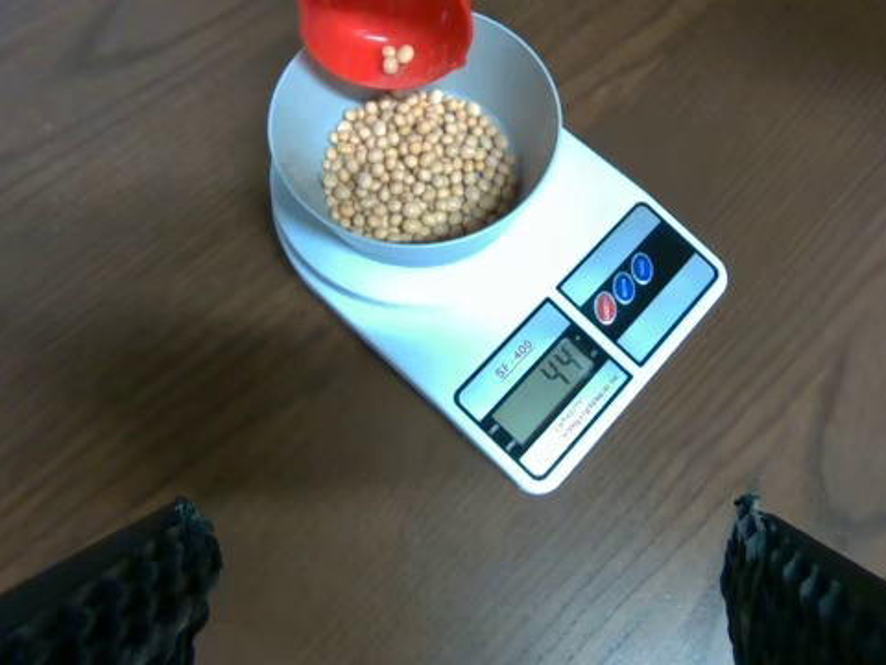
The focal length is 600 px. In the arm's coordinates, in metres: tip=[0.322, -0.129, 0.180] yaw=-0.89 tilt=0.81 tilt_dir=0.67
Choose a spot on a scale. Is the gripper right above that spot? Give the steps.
Scale: pixel (530, 331)
Spot straight below the gripper: (465, 553)
Gap right in the image ≈ 0.029 m
Gap up in the image ≈ 0.099 m
Image right, in the arm's axes = (cos(yaw), sin(yaw)) = (cos(-0.89), sin(-0.89)) = (0.629, -0.777)
Image up, in the arm's axes = (-sin(yaw), cos(yaw)) = (0.777, 0.629)
Move = gap right × image right + gap up × image up = 0.029 × (0.629, -0.777) + 0.099 × (0.777, 0.629) = (0.095, 0.040) m
Goal = tip + move = (0.322, -0.129) + (0.095, 0.040) = (0.417, -0.089) m
Distance to move = √(0.095² + 0.040²) = 0.103 m
Lined up (within 0.02 m)? 0.103 ≥ 0.02, so no
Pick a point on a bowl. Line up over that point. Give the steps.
Bowl: pixel (504, 82)
Spot straight below the gripper: (465, 553)
Gap right in the image ≈ 0.014 m
Gap up in the image ≈ 0.205 m
Image right, in the arm's axes = (cos(yaw), sin(yaw)) = (cos(-0.89), sin(-0.89)) = (0.629, -0.777)
Image up, in the arm's axes = (-sin(yaw), cos(yaw)) = (0.777, 0.629)
Move = gap right × image right + gap up × image up = 0.014 × (0.629, -0.777) + 0.205 × (0.777, 0.629) = (0.168, 0.118) m
Goal = tip + move = (0.322, -0.129) + (0.168, 0.118) = (0.490, -0.011) m
Distance to move = √(0.168² + 0.118²) = 0.205 m
Already lined up (within 0.02 m)? 0.205 ≥ 0.02, so no
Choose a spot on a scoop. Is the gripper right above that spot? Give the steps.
Scoop: pixel (436, 34)
Spot straight below the gripper: (465, 553)
Gap right in the image ≈ -0.015 m
Gap up in the image ≈ 0.193 m
Image right, in the arm's axes = (cos(yaw), sin(yaw)) = (cos(-0.89), sin(-0.89)) = (0.629, -0.777)
Image up, in the arm's axes = (-sin(yaw), cos(yaw)) = (0.777, 0.629)
Move = gap right × image right + gap up × image up = -0.015 × (0.629, -0.777) + 0.193 × (0.777, 0.629) = (0.141, 0.133) m
Goal = tip + move = (0.322, -0.129) + (0.141, 0.133) = (0.463, 0.004) m
Distance to move = √(0.141² + 0.133²) = 0.194 m
Lined up (within 0.02 m)? 0.194 ≥ 0.02, so no
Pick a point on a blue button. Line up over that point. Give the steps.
Blue button: pixel (641, 261)
Spot straight below the gripper: (465, 553)
Gap right in the image ≈ 0.086 m
Gap up in the image ≈ 0.138 m
Image right, in the arm's axes = (cos(yaw), sin(yaw)) = (cos(-0.89), sin(-0.89)) = (0.629, -0.777)
Image up, in the arm's axes = (-sin(yaw), cos(yaw)) = (0.777, 0.629)
Move = gap right × image right + gap up × image up = 0.086 × (0.629, -0.777) + 0.138 × (0.777, 0.629) = (0.161, 0.020) m
Goal = tip + move = (0.322, -0.129) + (0.161, 0.020) = (0.483, -0.109) m
Distance to move = √(0.161² + 0.020²) = 0.162 m
Already lined up (within 0.02 m)? 0.162 ≥ 0.02, so no
